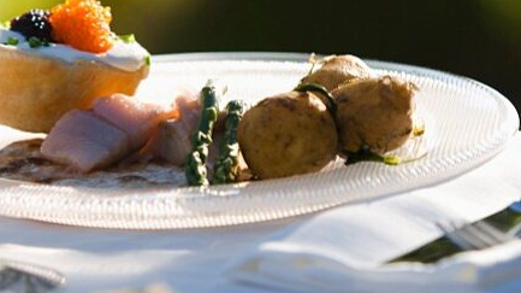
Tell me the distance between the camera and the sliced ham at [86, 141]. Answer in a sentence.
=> The camera sees the sliced ham at [86, 141] at a depth of 102.3 cm.
